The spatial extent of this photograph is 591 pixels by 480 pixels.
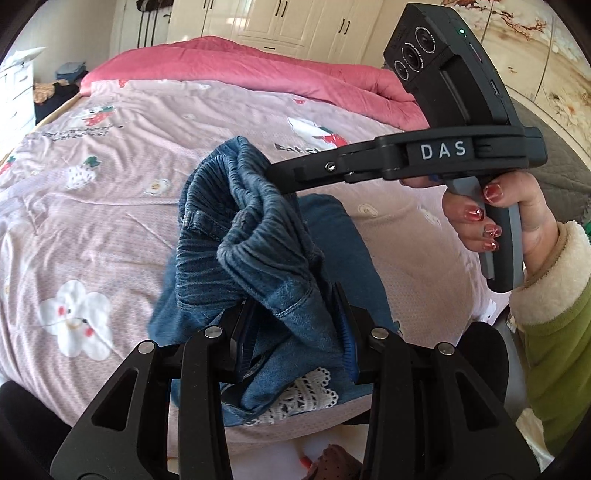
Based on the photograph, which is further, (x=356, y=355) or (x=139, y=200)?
(x=139, y=200)

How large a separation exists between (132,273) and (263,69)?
71.4 centimetres

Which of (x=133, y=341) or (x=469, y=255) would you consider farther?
(x=469, y=255)

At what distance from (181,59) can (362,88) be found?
2.804ft

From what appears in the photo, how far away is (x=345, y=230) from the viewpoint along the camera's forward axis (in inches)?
9.37

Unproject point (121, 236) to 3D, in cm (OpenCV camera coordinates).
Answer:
(-18.4, 0.1, 18.9)

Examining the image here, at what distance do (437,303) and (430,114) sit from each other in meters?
0.227

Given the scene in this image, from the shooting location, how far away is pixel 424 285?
25.5 centimetres

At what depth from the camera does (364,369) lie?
0.203 ft

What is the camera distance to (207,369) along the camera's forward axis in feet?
0.187

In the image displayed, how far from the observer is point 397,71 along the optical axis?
13.5 centimetres

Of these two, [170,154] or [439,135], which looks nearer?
[439,135]

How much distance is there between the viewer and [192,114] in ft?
1.347

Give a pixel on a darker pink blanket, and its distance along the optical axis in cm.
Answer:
(258, 70), 58.7 cm

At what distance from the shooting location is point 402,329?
212 mm

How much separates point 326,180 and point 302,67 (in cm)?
77.1

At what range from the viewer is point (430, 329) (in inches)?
8.74

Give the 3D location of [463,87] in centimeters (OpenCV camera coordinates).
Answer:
(9.1, -8.0, 7.7)
